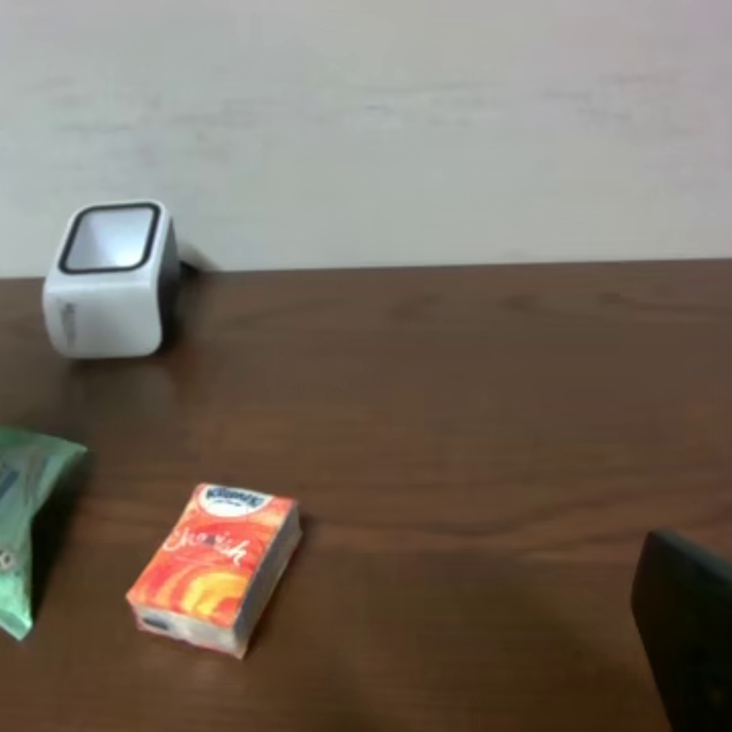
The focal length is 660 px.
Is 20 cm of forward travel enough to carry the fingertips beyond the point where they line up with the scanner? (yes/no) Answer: No
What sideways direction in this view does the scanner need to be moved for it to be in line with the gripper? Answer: Right
